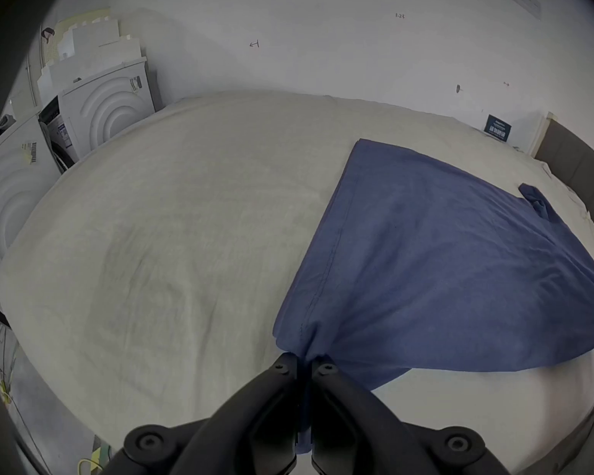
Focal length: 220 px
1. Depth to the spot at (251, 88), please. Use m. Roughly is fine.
0.95
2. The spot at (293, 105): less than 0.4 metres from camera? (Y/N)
N
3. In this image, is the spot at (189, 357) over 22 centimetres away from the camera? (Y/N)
N
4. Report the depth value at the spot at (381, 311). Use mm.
168
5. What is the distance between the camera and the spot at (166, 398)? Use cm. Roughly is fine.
12
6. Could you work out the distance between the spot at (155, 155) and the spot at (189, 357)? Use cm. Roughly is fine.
46
